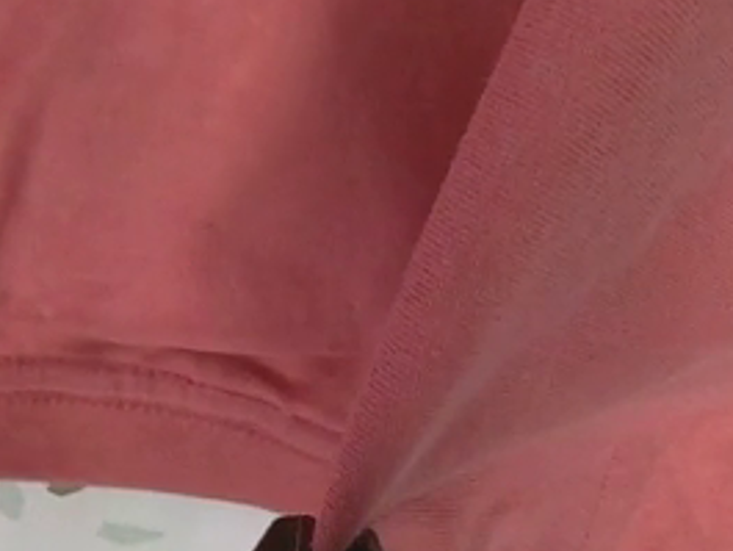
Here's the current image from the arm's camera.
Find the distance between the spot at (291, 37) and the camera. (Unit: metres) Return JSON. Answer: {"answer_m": 0.192}
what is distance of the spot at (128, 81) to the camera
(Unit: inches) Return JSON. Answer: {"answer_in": 7.8}
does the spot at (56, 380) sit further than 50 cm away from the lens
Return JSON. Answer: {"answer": false}
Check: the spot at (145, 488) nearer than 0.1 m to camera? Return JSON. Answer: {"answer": false}
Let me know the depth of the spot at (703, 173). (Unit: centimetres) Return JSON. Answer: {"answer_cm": 16.3}
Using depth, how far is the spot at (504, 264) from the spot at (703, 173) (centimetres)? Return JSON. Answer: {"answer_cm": 4.4}
